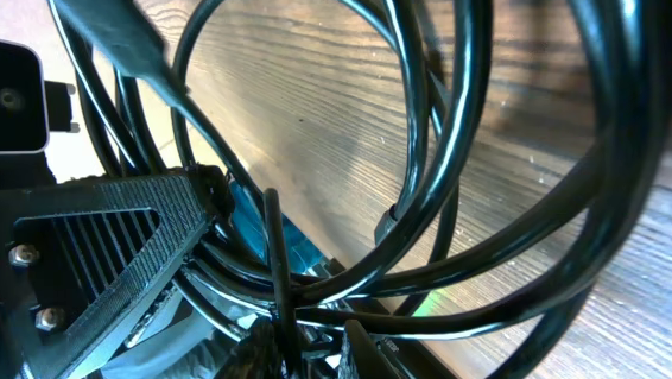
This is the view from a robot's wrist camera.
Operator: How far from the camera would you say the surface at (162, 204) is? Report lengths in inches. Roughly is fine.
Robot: 4 inches
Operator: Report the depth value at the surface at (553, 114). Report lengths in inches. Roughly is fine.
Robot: 3 inches
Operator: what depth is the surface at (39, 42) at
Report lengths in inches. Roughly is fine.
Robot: 24 inches
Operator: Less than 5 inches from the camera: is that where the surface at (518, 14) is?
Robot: yes
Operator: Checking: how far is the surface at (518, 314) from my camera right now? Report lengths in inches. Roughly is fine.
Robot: 3 inches
